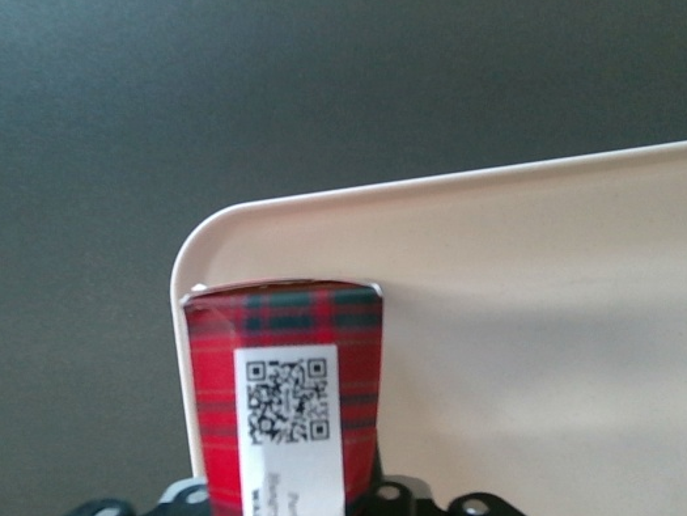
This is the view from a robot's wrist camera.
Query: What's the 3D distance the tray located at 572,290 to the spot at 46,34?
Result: 252 mm
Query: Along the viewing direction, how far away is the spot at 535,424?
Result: 205 mm
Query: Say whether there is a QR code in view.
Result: Yes, there is a QR code on a white label.
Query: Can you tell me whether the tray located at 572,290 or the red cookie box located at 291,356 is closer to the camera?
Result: the red cookie box
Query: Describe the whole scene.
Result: A red plaid package with a white label and a printed code is held by a black gripper at the bottom of the view. Behind it is a pale tray with a rounded corner, resting on a plain dark grey-green surface.
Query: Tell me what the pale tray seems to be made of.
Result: Smooth plastic
